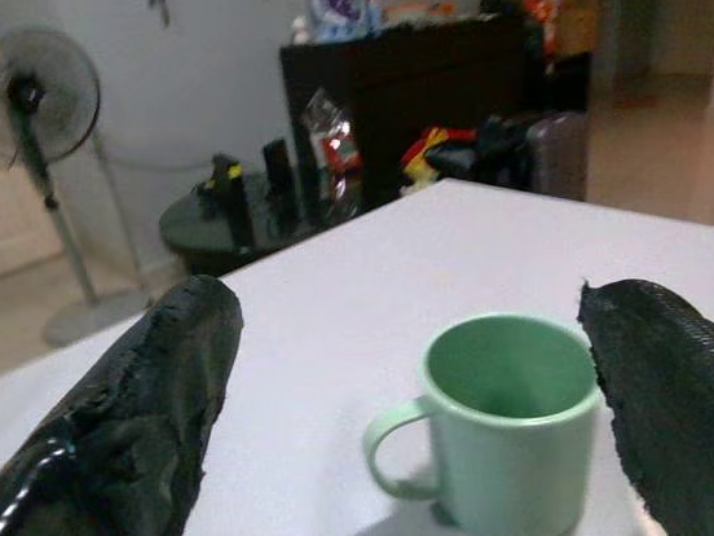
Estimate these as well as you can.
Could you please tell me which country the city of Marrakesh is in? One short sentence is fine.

Marrakesh is in Morocco.

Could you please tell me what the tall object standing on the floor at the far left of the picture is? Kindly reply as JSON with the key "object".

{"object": "pedestal fan"}

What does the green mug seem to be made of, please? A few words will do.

Most likely plastic

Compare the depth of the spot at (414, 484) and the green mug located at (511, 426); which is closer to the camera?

The green mug located at (511, 426).

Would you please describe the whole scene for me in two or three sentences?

A light green mug stands on a white tabletop, between two dark, rough-looking gripper fingers. Behind the table is a slightly blurry room with a standing fan on the left, a small round dark table holding a few items, and a dark cabinet with things on top. Some bags or luggage appear to be piled beside the cabinet.

